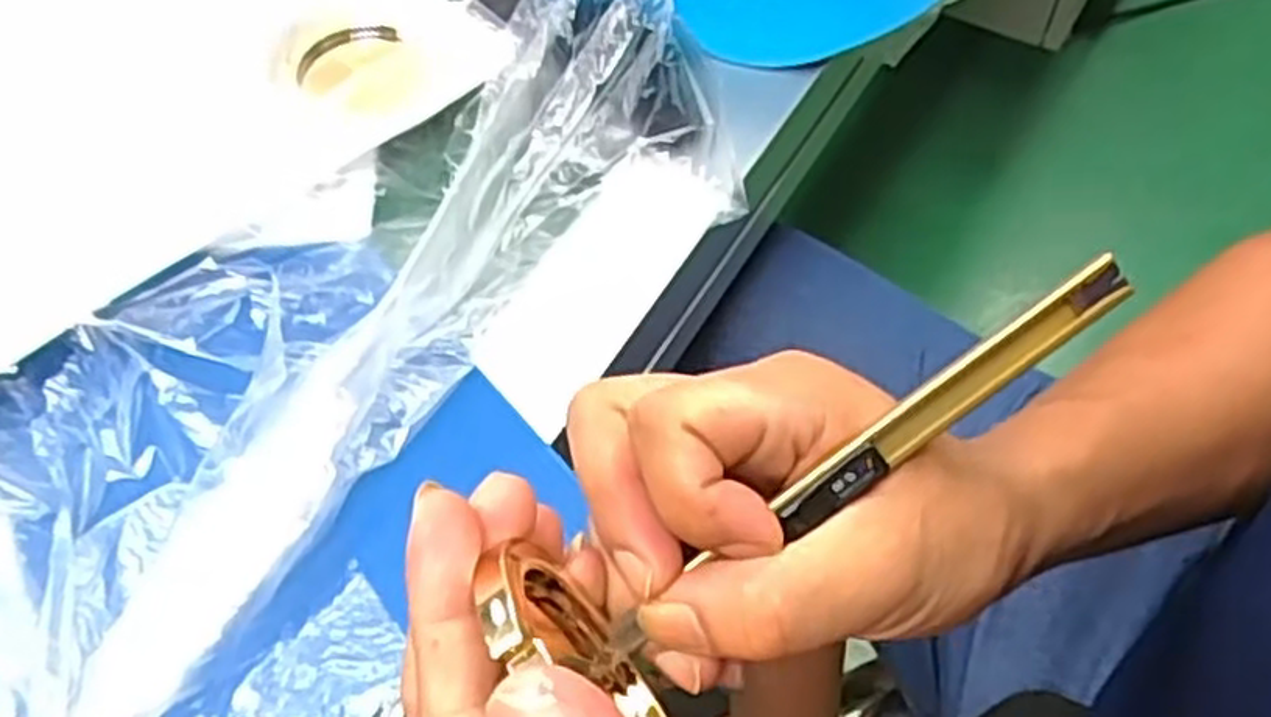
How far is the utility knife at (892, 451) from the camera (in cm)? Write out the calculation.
Edge pixels: (605, 654), (1122, 269)
Real span parallel to the image plane ≈ 14.7 cm
Apparent span = √((1122 - 605)² + (654 - 269)²) = 645 px
Focal length ≈ 1060 px
Distance from the camera = focal length · real span / apparent span = 1060 · 14.7 / 645 = 24.2 cm
